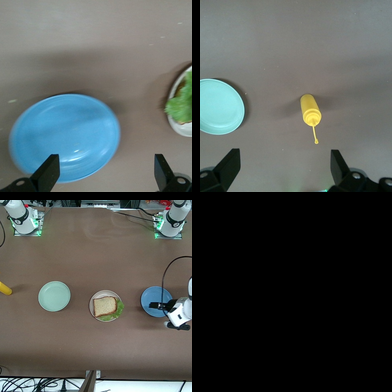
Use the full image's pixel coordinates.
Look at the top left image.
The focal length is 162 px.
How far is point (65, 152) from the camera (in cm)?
34.1
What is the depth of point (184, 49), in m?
0.356
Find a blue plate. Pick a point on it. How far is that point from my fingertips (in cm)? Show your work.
Where the fingertips would meet: at (107, 157), depth ~ 16.4 cm
Blue plate: at (64, 134), depth ~ 32.8 cm
Forward = object depth - fingertip depth = 32.8 - 16.4 = 16.4 cm
Right of the fingertips ~ -9.8 cm
Down from the fingertips ~ 1.5 cm
Distance = sqrt(forward**2 + right**2 + down**2) = sqrt(16.4**2 + (-9.8)**2 + 1.5**2) = 19.2 cm
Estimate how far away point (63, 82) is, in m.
0.299
